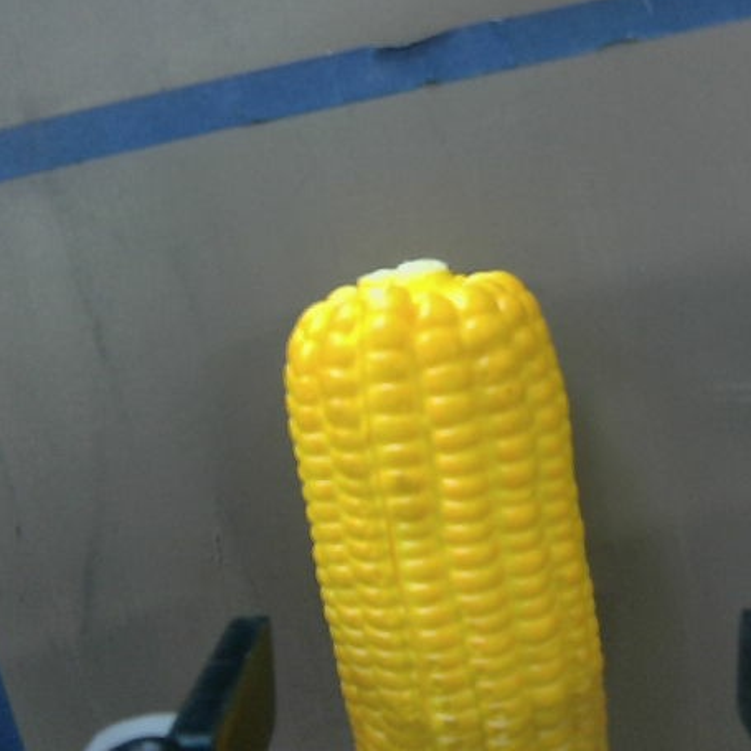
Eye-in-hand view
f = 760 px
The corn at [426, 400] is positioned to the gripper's left.
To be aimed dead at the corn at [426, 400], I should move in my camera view up.
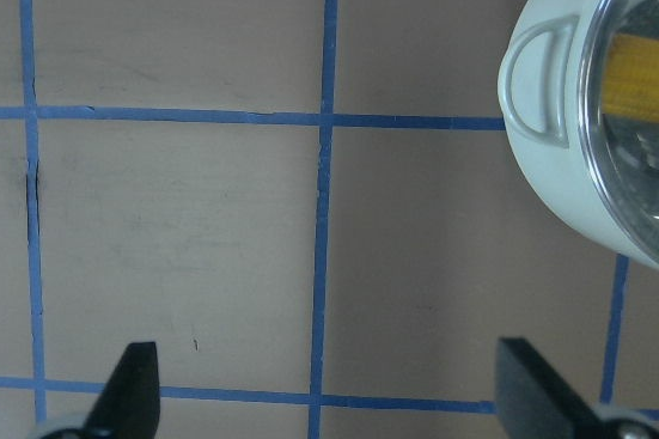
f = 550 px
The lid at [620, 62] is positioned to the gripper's right.
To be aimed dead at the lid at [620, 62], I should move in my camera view up.
